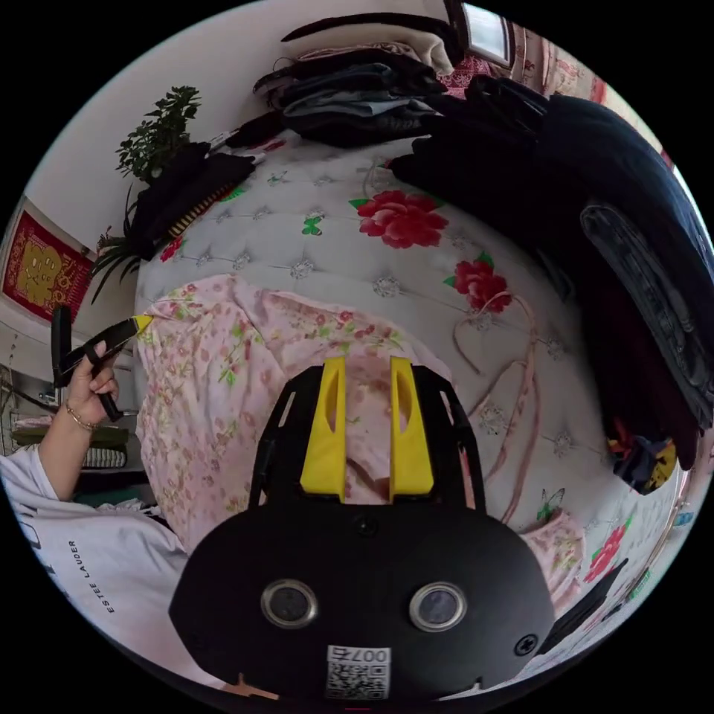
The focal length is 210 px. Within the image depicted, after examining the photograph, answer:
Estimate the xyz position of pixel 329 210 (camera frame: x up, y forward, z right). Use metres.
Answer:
(0.280, 0.323, -0.051)

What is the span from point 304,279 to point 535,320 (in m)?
0.356

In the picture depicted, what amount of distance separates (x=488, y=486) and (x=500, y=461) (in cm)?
3.4

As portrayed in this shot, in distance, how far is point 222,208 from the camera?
389mm

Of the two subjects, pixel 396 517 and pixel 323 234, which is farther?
pixel 323 234

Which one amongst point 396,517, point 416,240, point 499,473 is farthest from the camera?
point 416,240

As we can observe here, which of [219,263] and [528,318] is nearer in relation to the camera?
[528,318]

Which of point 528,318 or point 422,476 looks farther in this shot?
point 528,318

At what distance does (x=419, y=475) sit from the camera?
2.39 inches

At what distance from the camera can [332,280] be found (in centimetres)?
28.0

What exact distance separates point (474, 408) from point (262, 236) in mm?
447

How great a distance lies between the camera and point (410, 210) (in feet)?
1.001

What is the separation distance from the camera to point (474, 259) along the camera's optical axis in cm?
27.2

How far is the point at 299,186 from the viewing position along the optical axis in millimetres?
364

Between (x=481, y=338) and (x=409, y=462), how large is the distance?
24.5 centimetres

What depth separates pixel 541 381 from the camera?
0.224m

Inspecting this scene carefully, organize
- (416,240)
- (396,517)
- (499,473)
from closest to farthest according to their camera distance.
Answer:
(396,517), (499,473), (416,240)

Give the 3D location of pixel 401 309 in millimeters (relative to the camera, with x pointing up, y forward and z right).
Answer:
(69, 259, 57)

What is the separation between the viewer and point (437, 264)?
0.274m

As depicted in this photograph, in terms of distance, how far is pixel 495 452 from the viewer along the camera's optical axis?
21.2cm

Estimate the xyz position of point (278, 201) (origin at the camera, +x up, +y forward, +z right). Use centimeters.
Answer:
(34.9, 35.4, -17.1)

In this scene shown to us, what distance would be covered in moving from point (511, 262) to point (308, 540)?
0.417m

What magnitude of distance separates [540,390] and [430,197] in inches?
15.16
